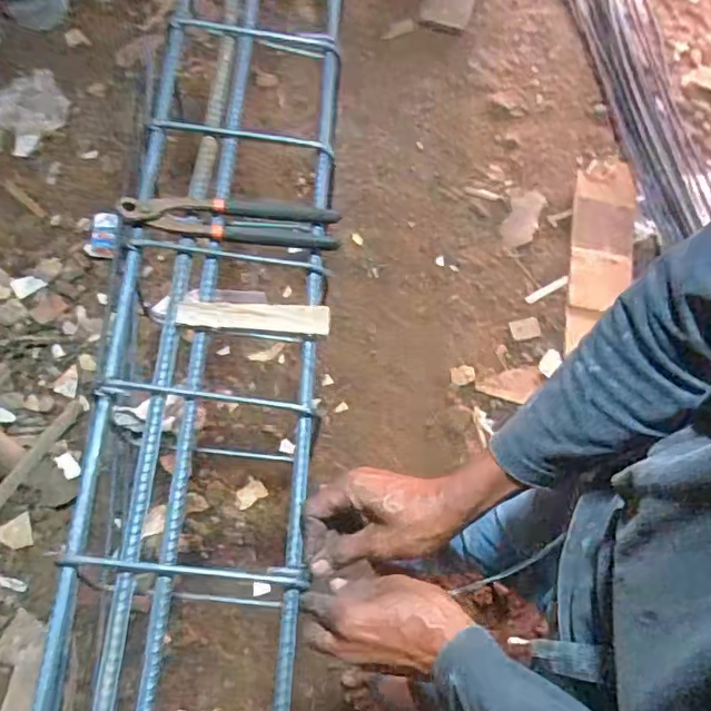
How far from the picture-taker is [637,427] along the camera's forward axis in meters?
0.423

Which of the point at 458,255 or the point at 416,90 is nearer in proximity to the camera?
the point at 458,255

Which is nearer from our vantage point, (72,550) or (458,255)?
(72,550)

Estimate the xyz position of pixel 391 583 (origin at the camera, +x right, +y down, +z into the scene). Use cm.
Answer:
(2.9, 18.3, 47.6)

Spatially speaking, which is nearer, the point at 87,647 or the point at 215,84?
the point at 87,647

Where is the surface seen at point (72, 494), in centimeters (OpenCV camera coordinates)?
(-58.3, 29.0, 124.5)

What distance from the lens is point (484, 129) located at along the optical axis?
5.305ft

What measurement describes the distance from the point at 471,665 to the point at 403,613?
6.3cm

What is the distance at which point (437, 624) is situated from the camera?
43.7cm

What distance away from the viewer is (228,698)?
113.3cm

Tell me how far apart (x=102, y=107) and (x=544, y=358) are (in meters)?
1.288

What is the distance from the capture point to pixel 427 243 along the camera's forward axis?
1.516 metres

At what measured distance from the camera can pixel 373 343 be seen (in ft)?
4.643

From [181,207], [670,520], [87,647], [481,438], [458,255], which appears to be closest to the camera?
[670,520]

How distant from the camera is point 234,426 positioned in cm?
131.2

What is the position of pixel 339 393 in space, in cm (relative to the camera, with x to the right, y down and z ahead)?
(-3.4, 8.9, 137.2)

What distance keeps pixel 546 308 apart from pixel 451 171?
0.419 metres

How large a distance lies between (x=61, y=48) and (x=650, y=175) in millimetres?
1580

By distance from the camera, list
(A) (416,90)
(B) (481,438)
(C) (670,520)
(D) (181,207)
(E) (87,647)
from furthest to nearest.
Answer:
(A) (416,90) > (B) (481,438) > (E) (87,647) > (D) (181,207) > (C) (670,520)

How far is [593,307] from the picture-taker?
4.754ft

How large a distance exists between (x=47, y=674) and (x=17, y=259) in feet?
3.052

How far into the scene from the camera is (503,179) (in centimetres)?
158.2

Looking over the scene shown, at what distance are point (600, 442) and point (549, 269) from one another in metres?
1.169
